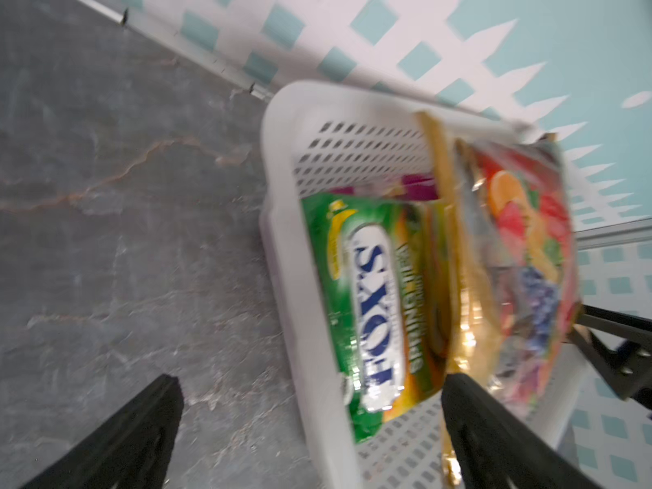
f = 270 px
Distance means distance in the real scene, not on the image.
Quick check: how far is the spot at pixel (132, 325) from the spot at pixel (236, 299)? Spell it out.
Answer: seven centimetres
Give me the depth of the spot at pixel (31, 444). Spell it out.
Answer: thirteen centimetres
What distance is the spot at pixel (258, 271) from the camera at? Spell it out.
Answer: twenty-two centimetres
